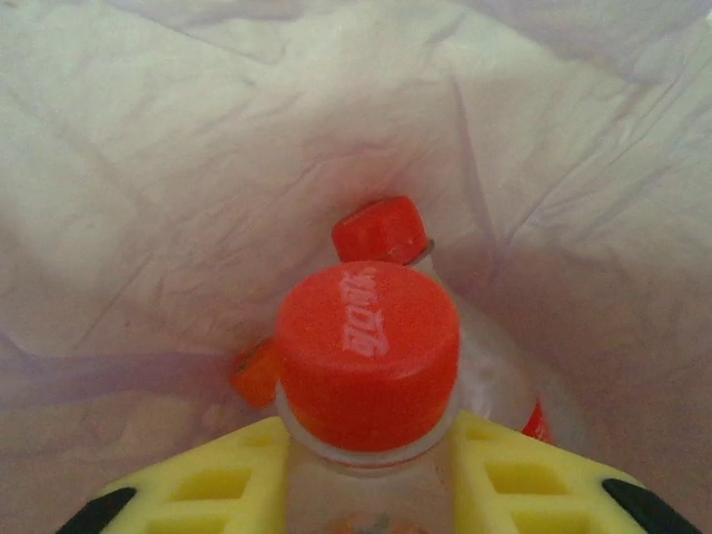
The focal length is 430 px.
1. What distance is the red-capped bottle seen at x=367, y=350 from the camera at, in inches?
2.5 inches
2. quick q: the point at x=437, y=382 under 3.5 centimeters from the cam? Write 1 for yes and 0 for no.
0
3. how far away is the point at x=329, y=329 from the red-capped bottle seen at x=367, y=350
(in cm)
0.7 centimeters
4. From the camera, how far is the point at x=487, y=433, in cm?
7.9 centimeters
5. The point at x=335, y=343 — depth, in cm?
6.3 centimeters
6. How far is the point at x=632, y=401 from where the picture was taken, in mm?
169 millimeters
